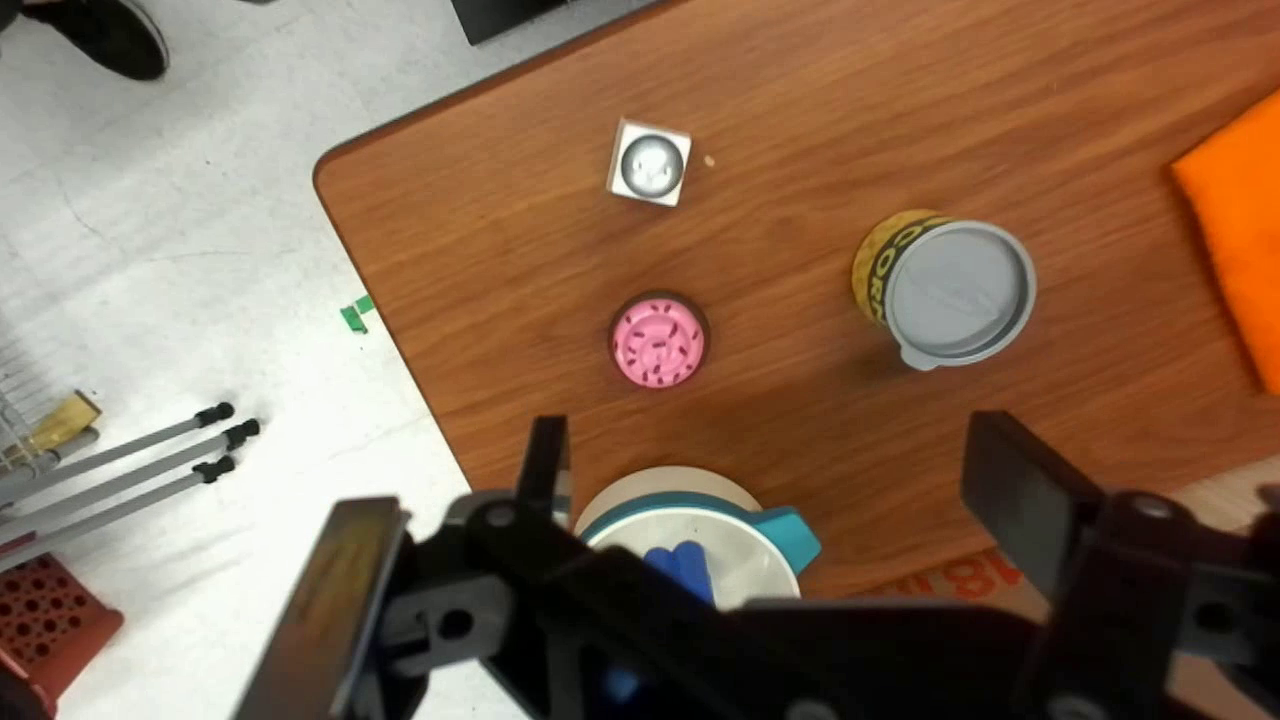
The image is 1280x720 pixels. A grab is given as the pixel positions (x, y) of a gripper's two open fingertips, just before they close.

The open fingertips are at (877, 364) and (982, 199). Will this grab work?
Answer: Yes

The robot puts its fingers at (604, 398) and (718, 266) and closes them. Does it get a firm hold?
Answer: Yes

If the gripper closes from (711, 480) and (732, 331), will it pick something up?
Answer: No

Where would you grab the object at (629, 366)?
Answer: [[660, 278], [669, 389]]

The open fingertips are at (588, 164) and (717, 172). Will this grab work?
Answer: Yes

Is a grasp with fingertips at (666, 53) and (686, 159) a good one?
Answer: No

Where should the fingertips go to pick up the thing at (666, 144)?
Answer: [[595, 139], [703, 182]]

